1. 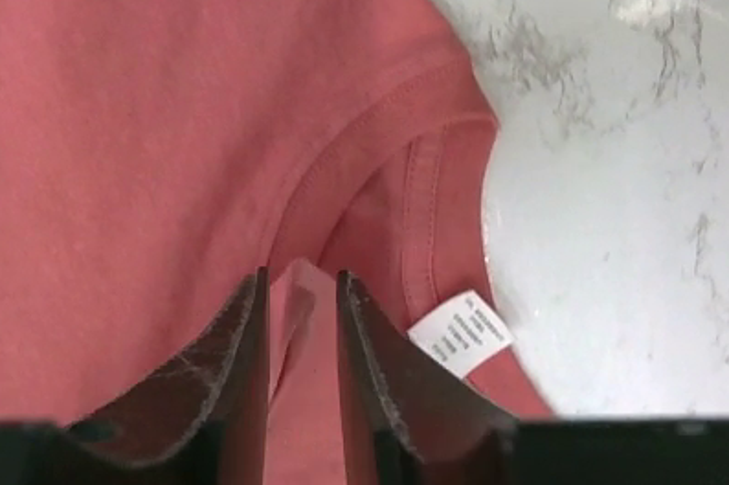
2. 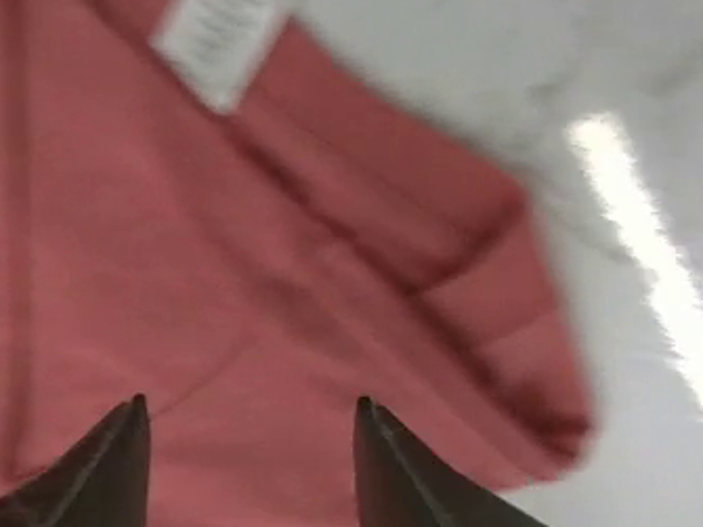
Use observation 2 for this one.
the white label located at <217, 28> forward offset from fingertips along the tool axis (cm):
11.2
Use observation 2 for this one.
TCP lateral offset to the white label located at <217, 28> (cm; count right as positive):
-0.9
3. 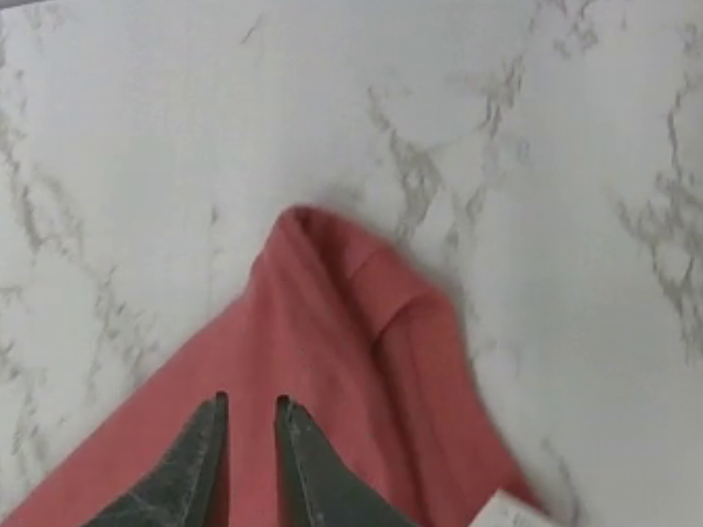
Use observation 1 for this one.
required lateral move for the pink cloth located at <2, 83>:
left
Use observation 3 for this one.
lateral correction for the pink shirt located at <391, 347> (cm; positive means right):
4.3
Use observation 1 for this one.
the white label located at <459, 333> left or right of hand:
right
